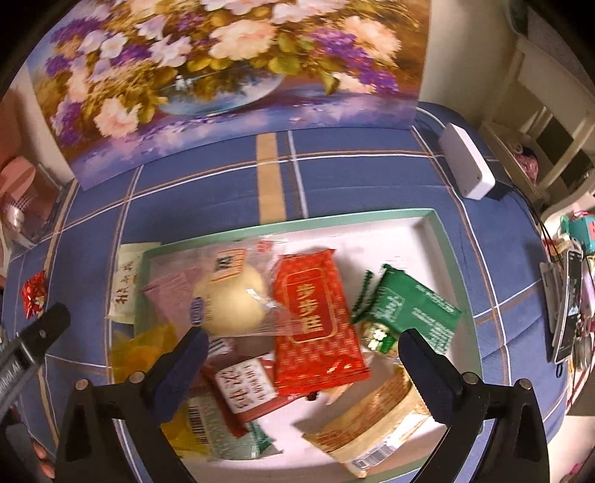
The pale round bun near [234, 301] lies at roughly 136 millimeters from the camera.
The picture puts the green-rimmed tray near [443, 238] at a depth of 189 millimeters.
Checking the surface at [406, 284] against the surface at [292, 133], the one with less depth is the surface at [406, 284].
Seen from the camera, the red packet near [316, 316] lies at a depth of 156 millimeters.
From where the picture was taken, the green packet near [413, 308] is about 140 millimeters away.
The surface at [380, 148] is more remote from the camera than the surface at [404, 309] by 129 millimeters.
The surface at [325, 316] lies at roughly 155 millimeters from the camera.
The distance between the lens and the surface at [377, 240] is 213 millimeters.
